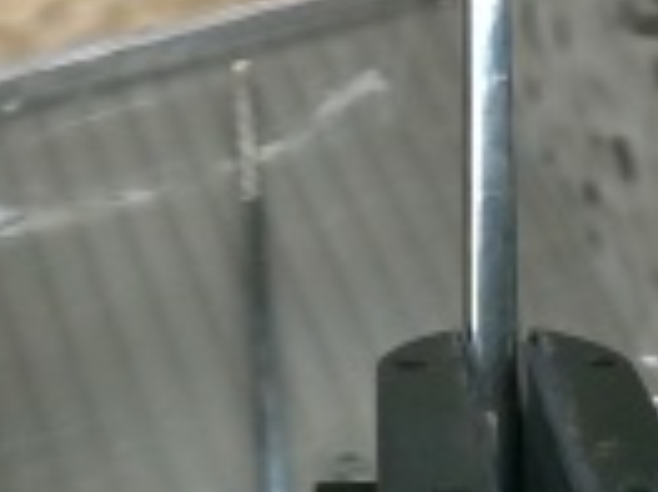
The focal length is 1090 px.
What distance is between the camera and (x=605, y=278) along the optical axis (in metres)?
0.252

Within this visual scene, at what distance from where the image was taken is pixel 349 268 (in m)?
0.253

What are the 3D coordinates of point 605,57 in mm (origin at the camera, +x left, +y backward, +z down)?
(-57, -226, -38)

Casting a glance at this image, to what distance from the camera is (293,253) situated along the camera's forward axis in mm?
255

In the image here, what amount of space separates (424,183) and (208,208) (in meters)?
0.052

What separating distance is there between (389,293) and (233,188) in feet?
0.150

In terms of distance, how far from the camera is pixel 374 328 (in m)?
0.245

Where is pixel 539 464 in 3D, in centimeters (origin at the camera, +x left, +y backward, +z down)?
(-1.8, -9.0, 1.8)

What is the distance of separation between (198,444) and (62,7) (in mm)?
115

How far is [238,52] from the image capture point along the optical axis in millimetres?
286

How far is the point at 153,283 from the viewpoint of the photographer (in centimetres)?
25.0

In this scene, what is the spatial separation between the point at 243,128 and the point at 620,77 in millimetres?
95

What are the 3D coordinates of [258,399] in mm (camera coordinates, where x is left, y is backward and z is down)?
(15, -235, 33)

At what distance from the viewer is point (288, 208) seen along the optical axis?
0.857 ft

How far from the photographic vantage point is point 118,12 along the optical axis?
0.284 meters

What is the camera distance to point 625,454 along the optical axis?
83mm
